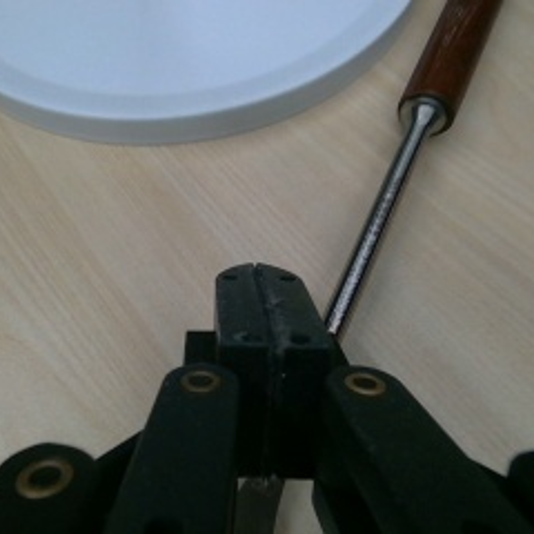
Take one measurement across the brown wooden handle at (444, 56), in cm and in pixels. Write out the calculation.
True size ≈ 1.6 cm
Edge pixels: (425, 48), (472, 68)
Apparent size = √((472 − 425)² + (68 − 48)²) = 51 px
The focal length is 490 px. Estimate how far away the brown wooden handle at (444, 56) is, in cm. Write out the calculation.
Depth = focal length × true size ÷ apparent size = 490 × 1.6 ÷ 51 = 15.4 cm
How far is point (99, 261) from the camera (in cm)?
14.9
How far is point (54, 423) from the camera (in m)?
0.13
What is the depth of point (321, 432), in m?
0.07
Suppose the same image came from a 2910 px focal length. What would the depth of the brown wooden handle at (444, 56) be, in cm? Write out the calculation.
Depth = focal length × true size ÷ apparent size = 2910 × 1.6 ÷ 51 = 91.3 cm
